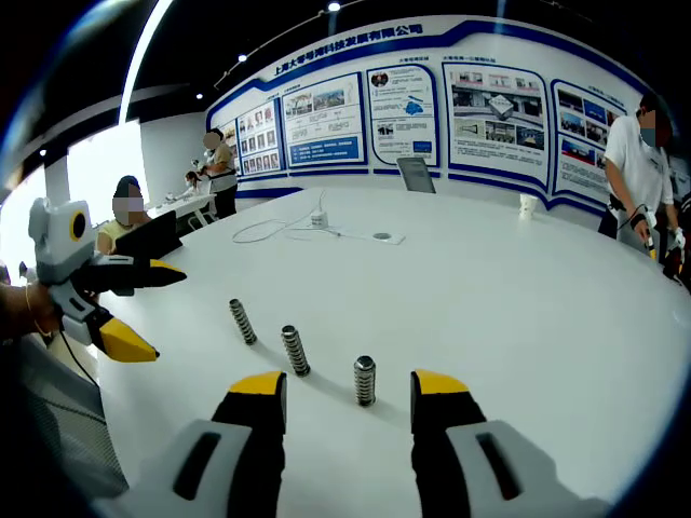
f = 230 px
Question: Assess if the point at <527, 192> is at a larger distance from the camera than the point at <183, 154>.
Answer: no

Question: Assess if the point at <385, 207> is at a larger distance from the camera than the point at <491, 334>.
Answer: yes

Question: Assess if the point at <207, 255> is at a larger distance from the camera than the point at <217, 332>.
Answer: yes

